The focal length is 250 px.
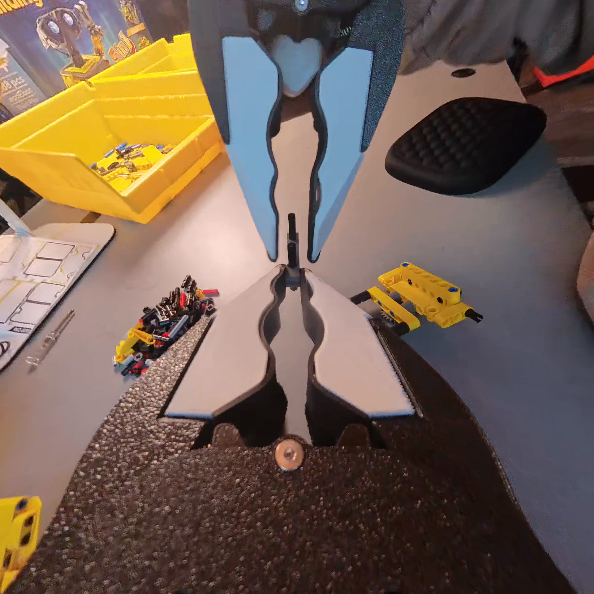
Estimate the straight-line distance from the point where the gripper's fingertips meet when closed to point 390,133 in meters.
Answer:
0.329

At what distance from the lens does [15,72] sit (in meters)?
0.385

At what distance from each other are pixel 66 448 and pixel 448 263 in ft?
1.148

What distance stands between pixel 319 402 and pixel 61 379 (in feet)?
0.914

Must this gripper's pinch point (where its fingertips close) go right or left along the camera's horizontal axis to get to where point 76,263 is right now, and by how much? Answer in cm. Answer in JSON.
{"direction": "left", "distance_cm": 27.6}

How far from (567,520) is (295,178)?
1.225 feet

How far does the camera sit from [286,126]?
43.0cm

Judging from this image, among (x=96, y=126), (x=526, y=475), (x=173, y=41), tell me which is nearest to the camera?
(x=526, y=475)

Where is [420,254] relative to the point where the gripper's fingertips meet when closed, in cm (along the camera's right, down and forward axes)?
(11.5, -2.5, 8.1)

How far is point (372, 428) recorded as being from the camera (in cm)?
6.2

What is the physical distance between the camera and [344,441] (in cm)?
5.8

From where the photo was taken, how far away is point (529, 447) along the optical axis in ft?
0.474

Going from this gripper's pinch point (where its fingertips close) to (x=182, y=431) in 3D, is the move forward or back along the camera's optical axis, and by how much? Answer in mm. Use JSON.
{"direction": "back", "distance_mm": 93}

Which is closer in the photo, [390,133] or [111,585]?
[111,585]

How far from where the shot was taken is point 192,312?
0.231m

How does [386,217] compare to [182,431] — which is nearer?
[182,431]

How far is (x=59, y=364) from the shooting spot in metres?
0.241

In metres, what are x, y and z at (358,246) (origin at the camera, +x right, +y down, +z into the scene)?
(0.063, -0.051, 0.253)

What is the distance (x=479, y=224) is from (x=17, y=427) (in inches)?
17.81

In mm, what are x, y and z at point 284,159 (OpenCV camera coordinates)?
(-19, -205, 372)

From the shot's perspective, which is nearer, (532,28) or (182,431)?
(182,431)

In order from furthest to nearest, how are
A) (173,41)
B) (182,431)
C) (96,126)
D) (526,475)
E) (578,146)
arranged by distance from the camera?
(578,146) → (173,41) → (96,126) → (526,475) → (182,431)

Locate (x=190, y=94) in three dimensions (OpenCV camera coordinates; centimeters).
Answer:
(-15.7, -30.0, 36.9)

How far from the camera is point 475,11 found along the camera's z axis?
16.2cm

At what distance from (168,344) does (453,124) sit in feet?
1.330

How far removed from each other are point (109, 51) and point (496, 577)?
0.762 m

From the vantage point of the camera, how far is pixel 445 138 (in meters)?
0.292
